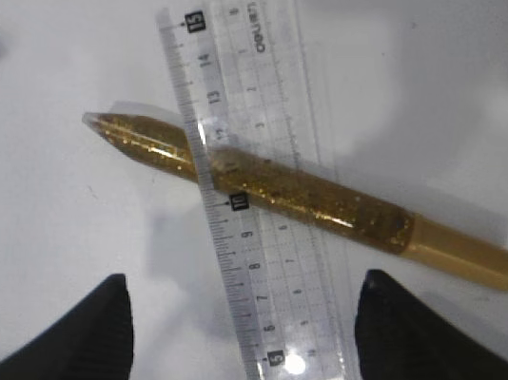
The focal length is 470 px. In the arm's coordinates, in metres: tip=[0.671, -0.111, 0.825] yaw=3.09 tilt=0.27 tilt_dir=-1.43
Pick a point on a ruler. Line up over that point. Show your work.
Ruler: at (232, 48)
Spot straight below the gripper: (244, 261)
Offset right in the image ≈ -0.003 m
Offset up in the image ≈ 0.061 m
Image right, in the arm's axes = (cos(yaw), sin(yaw)) = (cos(3.09), sin(3.09)) = (-0.999, 0.052)
Image up, in the arm's axes = (-sin(yaw), cos(yaw)) = (-0.052, -0.999)
Move = offset right × image right + offset up × image up = -0.003 × (-0.999, 0.052) + 0.061 × (-0.052, -0.999) = (0.000, -0.061) m
Goal = tip + move = (0.671, -0.111) + (0.000, -0.061) = (0.671, -0.172) m
Length of the move = √(0.000² + (-0.061)²) = 0.061 m
Already lined up (within 0.02 m)? 0.061 ≥ 0.02, so no
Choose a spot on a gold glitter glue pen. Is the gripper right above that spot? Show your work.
Gold glitter glue pen: at (360, 217)
Spot straight below the gripper: (244, 261)
Offset right in the image ≈ 0.033 m
Offset up in the image ≈ 0.015 m
Image right, in the arm's axes = (cos(yaw), sin(yaw)) = (cos(3.09), sin(3.09)) = (-0.999, 0.052)
Image up, in the arm's axes = (-sin(yaw), cos(yaw)) = (-0.052, -0.999)
Move = offset right × image right + offset up × image up = 0.033 × (-0.999, 0.052) + 0.015 × (-0.052, -0.999) = (-0.034, -0.013) m
Goal = tip + move = (0.671, -0.111) + (-0.034, -0.013) = (0.637, -0.124) m
Length of the move = √((-0.034)² + (-0.013)²) = 0.036 m
Lined up (within 0.02 m)? 0.036 ≥ 0.02, so no
